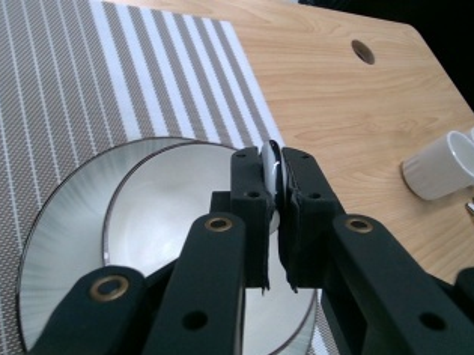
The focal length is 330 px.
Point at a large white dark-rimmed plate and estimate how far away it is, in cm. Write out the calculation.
Position in the image: (63, 248)
Edges: (18, 313), (141, 140)
Size in the image = sqrt((141 - 18)^2 + (313 - 140)^2) = 212 px
Real size ≈ 11.4 cm
Distance = focal length * real size / size in the image = 330 * 11.4 / 212 = 17.7 cm
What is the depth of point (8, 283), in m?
0.173
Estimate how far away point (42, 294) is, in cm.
16.2
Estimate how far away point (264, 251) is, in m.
0.087
